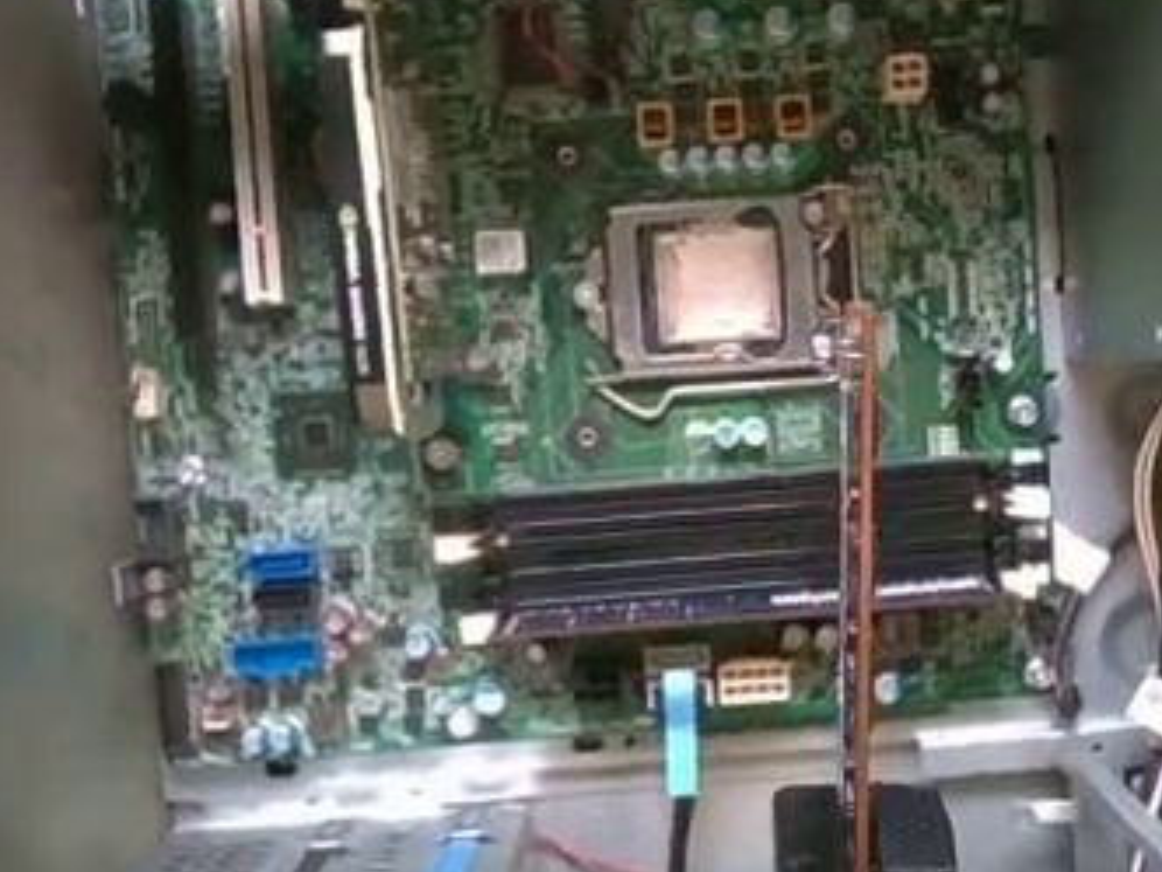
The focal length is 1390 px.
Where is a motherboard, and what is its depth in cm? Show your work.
Location: (512, 173)
Edges: (125, 310), (1034, 269)
Span in the image = √((1034 - 125)² + (310 - 269)²) = 910 px
Physical span ≈ 24.4 cm
Depth = focal length × physical span / span in the image = 1390 × 24.4 / 910 = 37.3 cm
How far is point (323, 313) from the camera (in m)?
0.368
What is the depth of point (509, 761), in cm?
38.8
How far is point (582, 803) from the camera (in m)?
0.395
